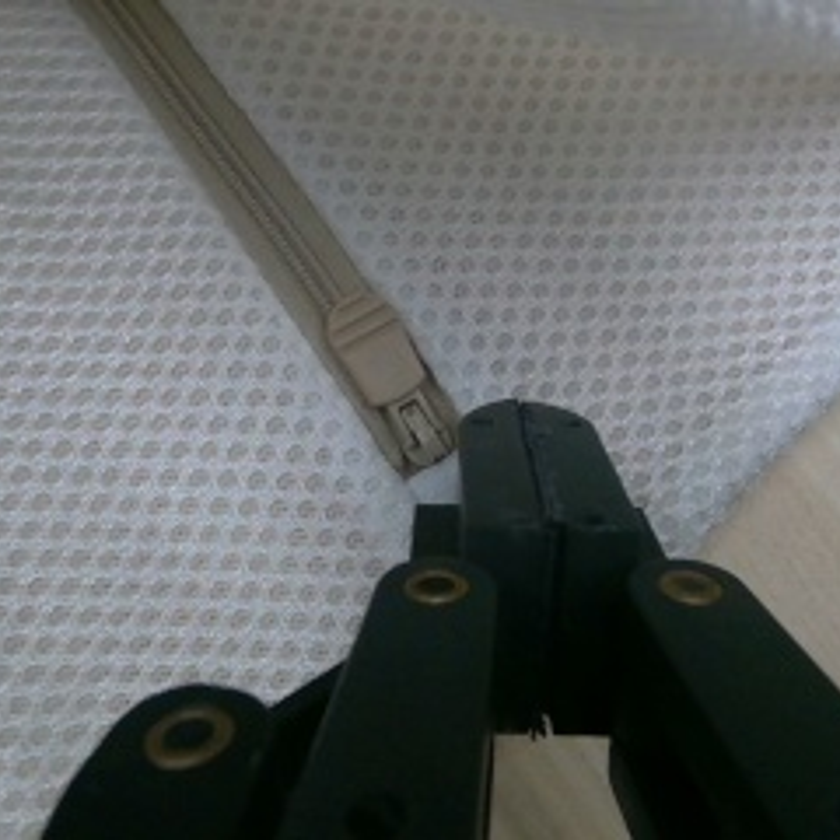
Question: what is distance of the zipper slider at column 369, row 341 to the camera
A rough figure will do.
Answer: approximately 4 inches

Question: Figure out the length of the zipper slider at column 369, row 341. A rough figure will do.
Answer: approximately 1 inch

